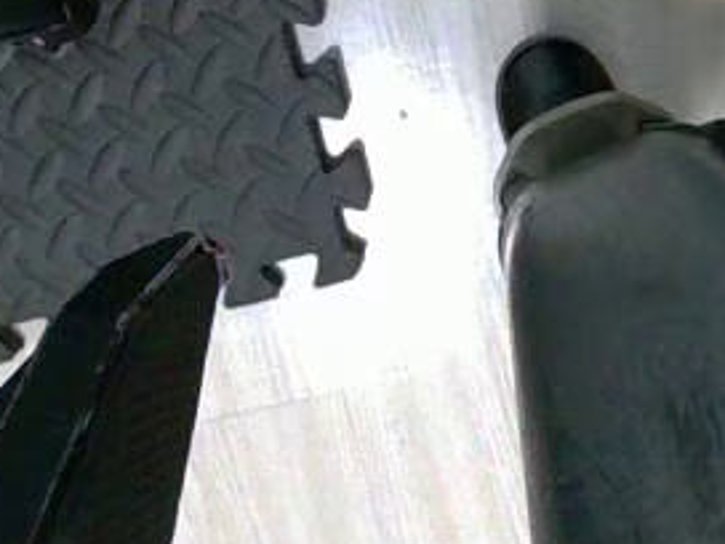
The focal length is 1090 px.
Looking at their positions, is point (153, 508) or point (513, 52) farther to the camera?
point (513, 52)

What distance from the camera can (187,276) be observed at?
0.10m

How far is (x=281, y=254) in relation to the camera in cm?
61.5

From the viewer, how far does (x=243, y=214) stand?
60.5cm

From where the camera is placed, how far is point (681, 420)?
13.6 centimetres

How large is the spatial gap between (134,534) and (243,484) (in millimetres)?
596

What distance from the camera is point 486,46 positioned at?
57.9 centimetres

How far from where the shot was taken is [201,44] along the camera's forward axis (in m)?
0.58

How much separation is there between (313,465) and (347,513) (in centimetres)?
3.7

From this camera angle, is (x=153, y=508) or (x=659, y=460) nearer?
(x=153, y=508)

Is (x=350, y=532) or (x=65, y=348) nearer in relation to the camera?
(x=65, y=348)

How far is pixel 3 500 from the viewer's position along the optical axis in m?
0.07

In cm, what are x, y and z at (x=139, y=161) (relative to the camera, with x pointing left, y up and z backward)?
(11.9, 6.1, -59.9)

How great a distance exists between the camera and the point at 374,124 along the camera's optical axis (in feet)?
1.96

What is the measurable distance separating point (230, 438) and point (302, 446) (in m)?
0.04

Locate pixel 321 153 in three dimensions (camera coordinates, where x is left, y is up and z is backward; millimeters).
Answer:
(22, 65, -595)

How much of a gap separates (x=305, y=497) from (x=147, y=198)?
0.20 metres
